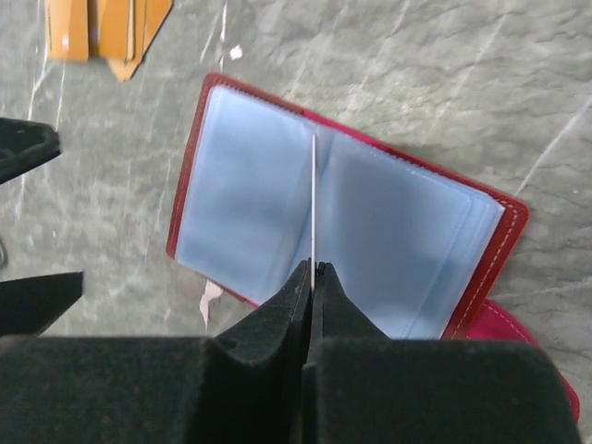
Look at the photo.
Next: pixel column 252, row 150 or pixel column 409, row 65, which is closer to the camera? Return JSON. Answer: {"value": "pixel column 409, row 65"}
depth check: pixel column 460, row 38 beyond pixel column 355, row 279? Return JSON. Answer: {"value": false}
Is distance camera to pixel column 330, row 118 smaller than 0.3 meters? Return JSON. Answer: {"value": true}
